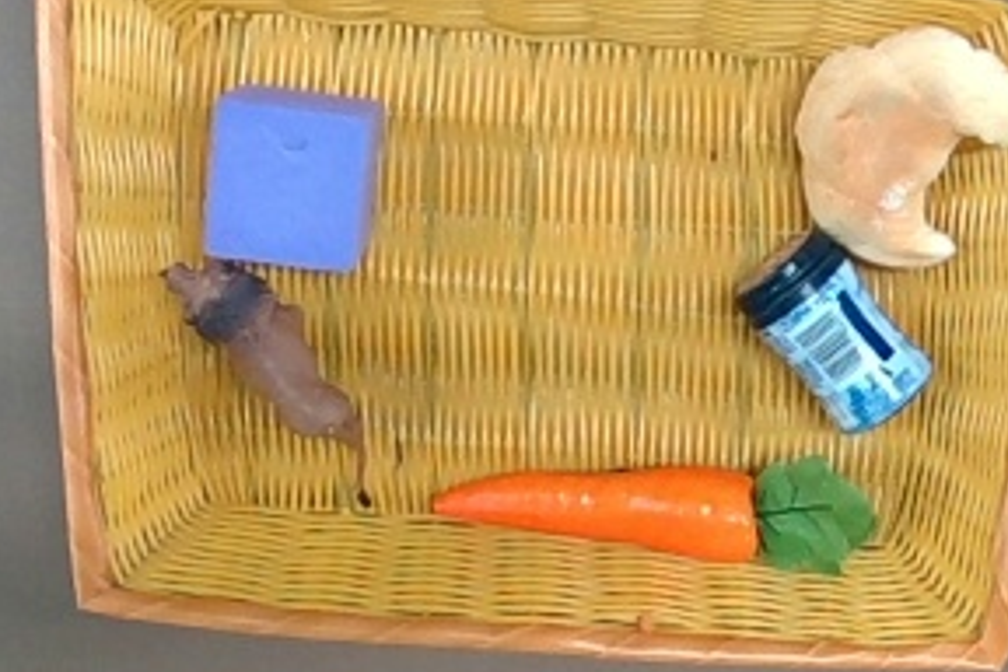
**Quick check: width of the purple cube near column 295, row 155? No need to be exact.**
0.06m

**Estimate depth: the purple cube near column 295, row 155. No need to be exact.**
0.52m

